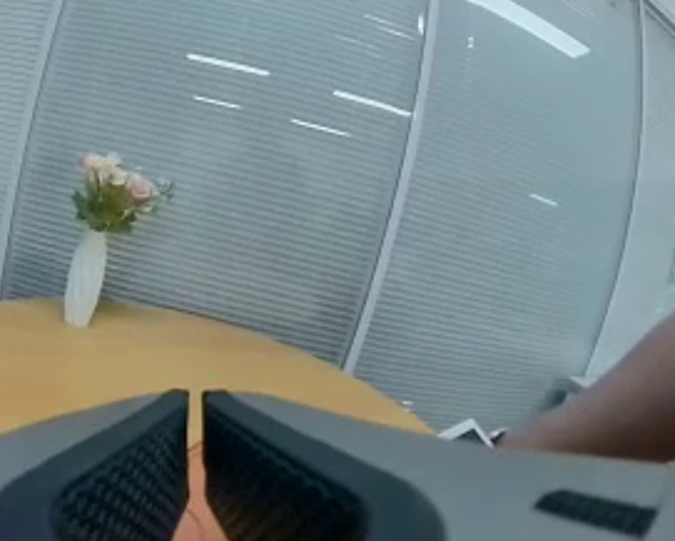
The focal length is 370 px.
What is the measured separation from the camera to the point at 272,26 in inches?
36.43

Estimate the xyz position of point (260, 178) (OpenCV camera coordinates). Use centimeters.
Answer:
(-20.2, -25.2, 100.6)

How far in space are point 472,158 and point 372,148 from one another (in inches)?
13.46

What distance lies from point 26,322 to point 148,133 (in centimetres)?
59.5

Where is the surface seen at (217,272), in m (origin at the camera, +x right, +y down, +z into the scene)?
(-0.327, 0.012, 1.024)

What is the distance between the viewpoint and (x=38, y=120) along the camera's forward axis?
754 millimetres

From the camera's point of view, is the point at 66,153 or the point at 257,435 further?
the point at 66,153

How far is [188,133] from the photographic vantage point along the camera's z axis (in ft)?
2.996

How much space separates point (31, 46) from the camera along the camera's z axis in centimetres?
68.7

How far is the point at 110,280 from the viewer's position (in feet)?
3.036

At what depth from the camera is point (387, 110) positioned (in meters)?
1.087

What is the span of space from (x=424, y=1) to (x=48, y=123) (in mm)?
1209

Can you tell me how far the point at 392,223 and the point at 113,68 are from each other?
92.1 centimetres

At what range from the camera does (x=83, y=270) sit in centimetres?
63.2

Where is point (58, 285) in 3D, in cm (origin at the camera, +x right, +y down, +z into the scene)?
(-77.8, 6.9, 87.7)

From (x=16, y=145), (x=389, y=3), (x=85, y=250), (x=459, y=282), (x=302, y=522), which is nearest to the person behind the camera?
(x=302, y=522)

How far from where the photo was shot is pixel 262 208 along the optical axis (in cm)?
102.6

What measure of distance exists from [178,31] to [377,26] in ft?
1.934

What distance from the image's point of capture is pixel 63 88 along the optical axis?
76.0cm

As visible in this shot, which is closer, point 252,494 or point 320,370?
point 252,494

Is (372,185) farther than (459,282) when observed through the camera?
No

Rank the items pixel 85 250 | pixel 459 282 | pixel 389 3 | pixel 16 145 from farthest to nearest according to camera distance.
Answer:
1. pixel 459 282
2. pixel 389 3
3. pixel 16 145
4. pixel 85 250

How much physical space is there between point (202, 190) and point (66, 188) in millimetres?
399
